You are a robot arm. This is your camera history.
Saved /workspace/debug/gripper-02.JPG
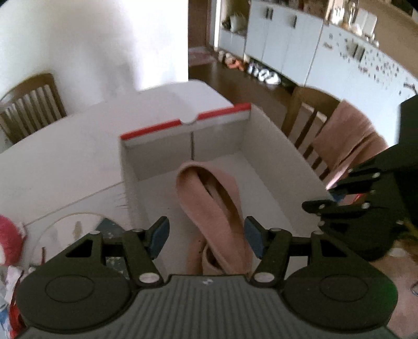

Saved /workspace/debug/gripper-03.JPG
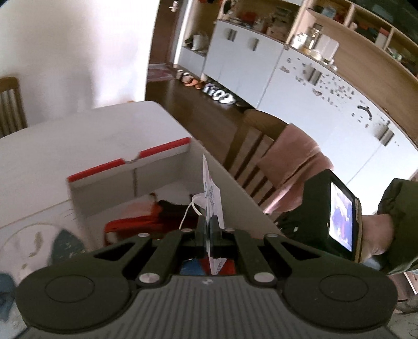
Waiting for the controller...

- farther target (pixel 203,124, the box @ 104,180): pixel 203,124
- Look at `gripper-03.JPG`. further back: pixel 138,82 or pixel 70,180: pixel 138,82
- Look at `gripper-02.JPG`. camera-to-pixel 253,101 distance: 71.4 inches
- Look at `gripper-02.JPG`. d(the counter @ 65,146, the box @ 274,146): 17.3 inches
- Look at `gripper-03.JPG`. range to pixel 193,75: 99.6 inches
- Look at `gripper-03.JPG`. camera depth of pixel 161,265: 2.6 inches
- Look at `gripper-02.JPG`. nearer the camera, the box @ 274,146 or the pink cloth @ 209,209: the pink cloth
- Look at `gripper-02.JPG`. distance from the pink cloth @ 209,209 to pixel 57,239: 10.5 inches
